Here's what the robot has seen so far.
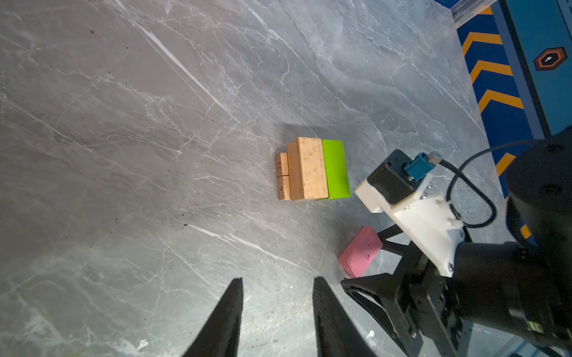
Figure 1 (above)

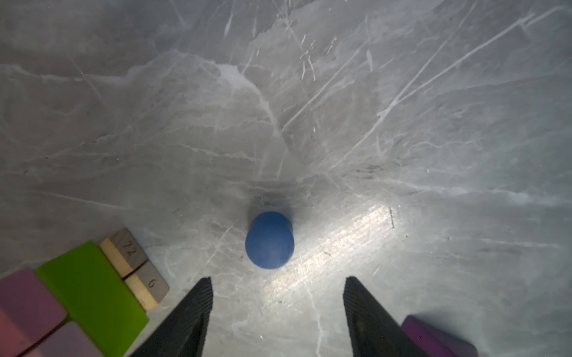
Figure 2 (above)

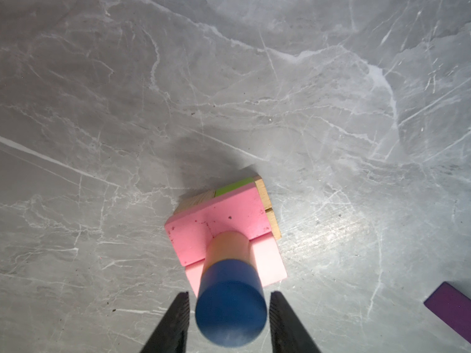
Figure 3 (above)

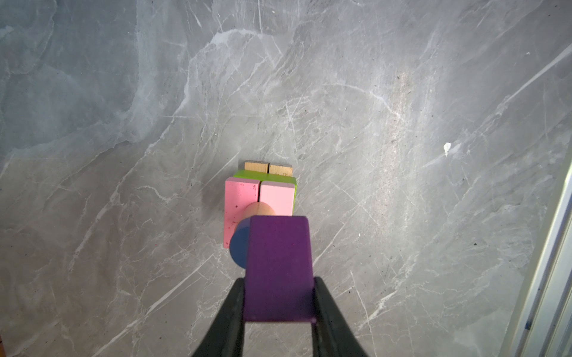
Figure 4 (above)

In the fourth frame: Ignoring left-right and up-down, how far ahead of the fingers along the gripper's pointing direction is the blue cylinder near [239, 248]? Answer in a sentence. Only counting the approach direction, the blue cylinder near [239, 248] is forward of the fingertip plane by 37 mm.
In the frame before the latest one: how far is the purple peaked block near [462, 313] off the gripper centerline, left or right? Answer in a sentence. To line the gripper up with the purple peaked block near [462, 313], it needs to move 214 mm to the right.
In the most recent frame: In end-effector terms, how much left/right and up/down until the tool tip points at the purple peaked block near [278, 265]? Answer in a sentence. The sideways and vertical offset from the gripper's axis to the purple peaked block near [278, 265] is 1 mm to the right and 14 mm up.
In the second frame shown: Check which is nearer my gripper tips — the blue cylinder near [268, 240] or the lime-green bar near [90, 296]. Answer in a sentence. Between the lime-green bar near [90, 296] and the blue cylinder near [268, 240], the end-of-arm tool is nearest to the blue cylinder.
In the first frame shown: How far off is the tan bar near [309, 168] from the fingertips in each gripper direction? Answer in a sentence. The gripper-frame move from the fingertips to the tan bar near [309, 168] is 33 mm to the right, 2 mm up and 123 mm forward.
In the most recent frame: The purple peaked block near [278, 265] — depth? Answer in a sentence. From where the picture was taken, the purple peaked block near [278, 265] is about 90 mm away.
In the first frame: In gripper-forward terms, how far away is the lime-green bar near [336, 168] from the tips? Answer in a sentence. Looking down the gripper's axis, the fingertips are behind the lime-green bar near [336, 168] by 136 mm.
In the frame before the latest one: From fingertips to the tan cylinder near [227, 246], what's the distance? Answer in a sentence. The gap from the gripper tips to the tan cylinder near [227, 246] is around 26 mm.
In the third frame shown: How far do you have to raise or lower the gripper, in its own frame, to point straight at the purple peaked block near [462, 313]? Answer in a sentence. In the wrist view, the vertical jog that puts the tool tip in line with the purple peaked block near [462, 313] is 97 mm down.
